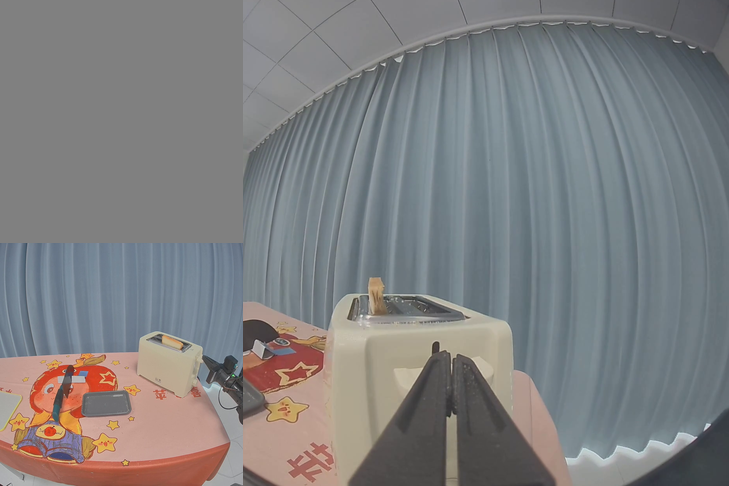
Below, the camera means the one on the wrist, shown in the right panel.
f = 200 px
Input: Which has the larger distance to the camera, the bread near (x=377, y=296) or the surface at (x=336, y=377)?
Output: the bread near (x=377, y=296)
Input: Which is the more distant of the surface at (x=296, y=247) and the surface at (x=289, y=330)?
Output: the surface at (x=296, y=247)
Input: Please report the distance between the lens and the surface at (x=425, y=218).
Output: 991 mm
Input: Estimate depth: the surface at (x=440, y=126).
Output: 1082 mm
